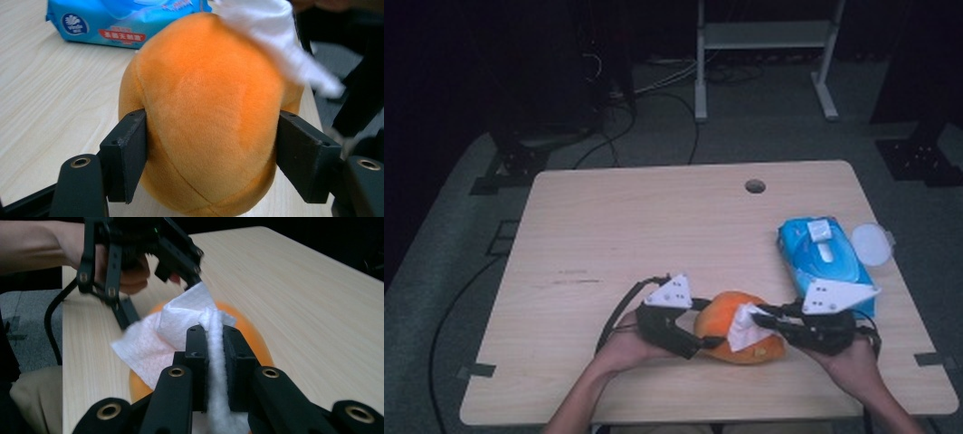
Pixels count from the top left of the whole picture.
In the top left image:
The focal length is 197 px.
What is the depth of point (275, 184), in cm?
16.9
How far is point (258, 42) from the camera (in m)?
0.106
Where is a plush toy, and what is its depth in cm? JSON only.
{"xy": [208, 104], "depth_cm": 7.6}
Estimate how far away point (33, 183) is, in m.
0.157
